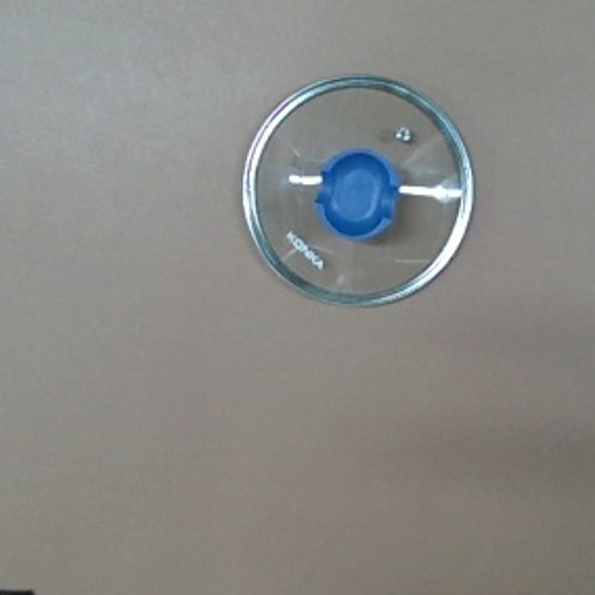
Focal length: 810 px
What distance separates the blue knob at (x=357, y=197) from the camera? Tell me briefly. About 55.9 centimetres.
How wide should I open the fingers to get around the blue knob at (x=357, y=197)? Tell me briefly. Something like 5.2 centimetres.
